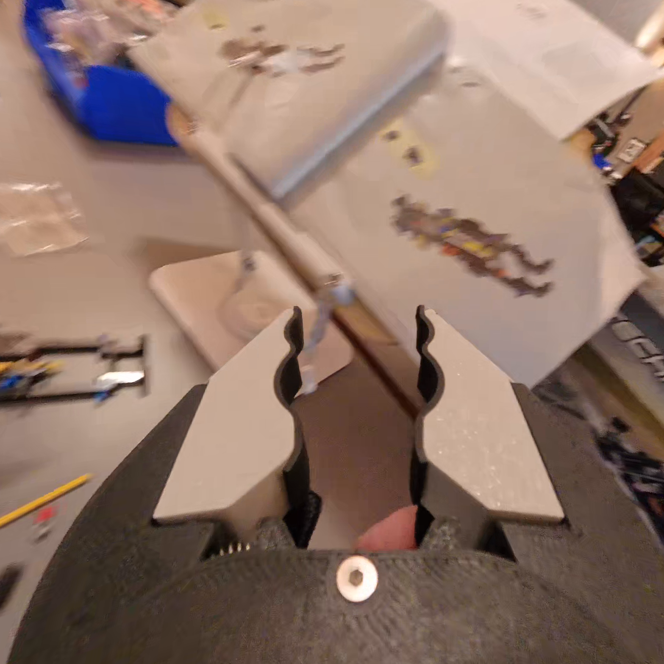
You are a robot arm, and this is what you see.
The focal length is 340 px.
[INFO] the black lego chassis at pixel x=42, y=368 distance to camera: 12.2 in
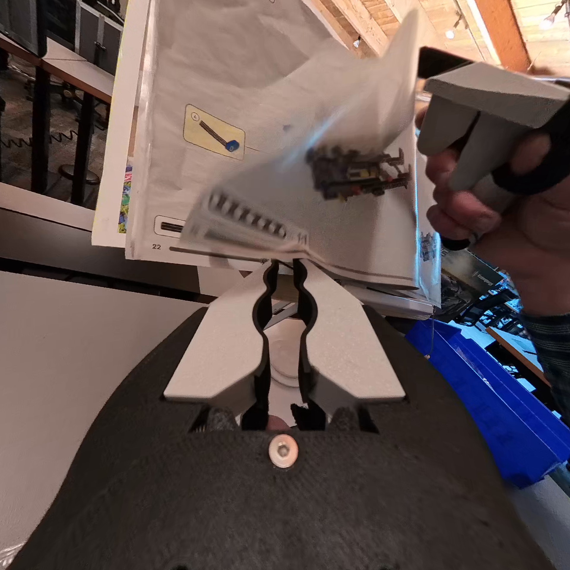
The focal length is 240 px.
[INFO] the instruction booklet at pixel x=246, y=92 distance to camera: 5.8 in
